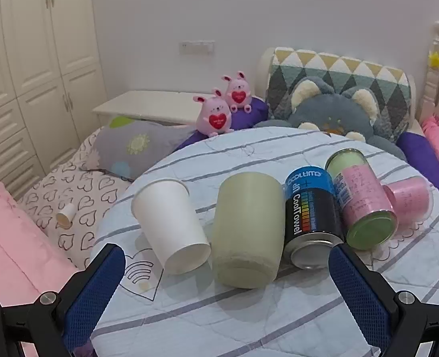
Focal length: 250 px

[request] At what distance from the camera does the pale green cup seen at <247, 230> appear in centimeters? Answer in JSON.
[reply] {"result_cm": 21.5}
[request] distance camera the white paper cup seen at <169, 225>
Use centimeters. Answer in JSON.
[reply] {"result_cm": 23.2}
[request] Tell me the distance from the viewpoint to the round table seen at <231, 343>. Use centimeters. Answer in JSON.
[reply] {"result_cm": 18.2}
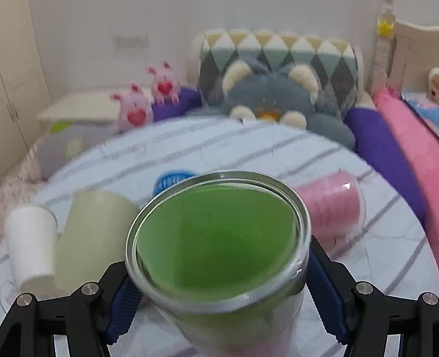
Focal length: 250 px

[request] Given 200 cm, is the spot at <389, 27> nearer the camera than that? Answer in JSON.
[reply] {"result": true}
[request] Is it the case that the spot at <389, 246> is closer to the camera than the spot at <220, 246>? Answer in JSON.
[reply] {"result": false}
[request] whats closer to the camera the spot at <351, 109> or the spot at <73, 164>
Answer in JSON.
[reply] {"result": "spot at <73, 164>"}
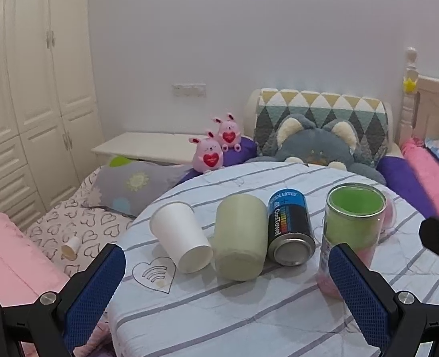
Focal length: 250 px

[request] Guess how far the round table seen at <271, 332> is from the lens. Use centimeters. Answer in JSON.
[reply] {"result_cm": 23.0}
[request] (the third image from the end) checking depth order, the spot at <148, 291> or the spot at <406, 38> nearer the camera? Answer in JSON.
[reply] {"result": "spot at <148, 291>"}
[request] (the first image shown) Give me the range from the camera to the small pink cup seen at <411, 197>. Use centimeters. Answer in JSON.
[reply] {"result_cm": 24.3}
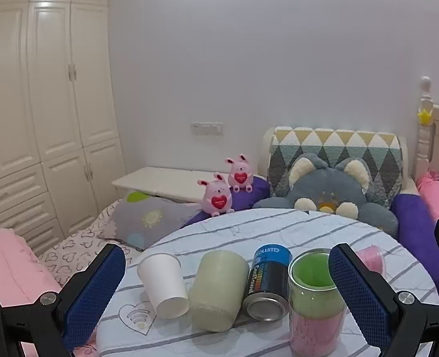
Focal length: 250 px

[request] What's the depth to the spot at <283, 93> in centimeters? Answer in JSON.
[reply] {"result_cm": 125.0}
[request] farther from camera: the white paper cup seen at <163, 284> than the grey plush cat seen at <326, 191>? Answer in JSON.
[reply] {"result": false}
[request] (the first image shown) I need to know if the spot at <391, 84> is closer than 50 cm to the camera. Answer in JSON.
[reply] {"result": false}
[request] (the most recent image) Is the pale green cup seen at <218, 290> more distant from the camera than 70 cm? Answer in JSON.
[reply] {"result": false}
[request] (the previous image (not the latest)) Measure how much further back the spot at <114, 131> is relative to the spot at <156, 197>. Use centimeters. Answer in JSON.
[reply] {"result_cm": 81.6}
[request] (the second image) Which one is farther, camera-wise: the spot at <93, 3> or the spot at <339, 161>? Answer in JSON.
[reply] {"result": "spot at <93, 3>"}
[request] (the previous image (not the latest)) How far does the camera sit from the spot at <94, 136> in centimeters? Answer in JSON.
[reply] {"result_cm": 190.8}
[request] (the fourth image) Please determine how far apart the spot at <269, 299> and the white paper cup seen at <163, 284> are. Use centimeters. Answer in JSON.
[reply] {"result_cm": 14.5}
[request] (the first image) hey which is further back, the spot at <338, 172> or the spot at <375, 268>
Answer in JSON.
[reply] {"result": "spot at <338, 172>"}
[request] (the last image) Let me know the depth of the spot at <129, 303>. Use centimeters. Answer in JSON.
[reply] {"result_cm": 34.0}
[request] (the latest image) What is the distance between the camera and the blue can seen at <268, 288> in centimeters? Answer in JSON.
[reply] {"result_cm": 29.1}
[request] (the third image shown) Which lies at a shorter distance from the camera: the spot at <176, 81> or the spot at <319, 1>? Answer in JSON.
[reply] {"result": "spot at <319, 1>"}
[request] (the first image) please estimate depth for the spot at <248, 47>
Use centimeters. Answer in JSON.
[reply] {"result_cm": 118.0}
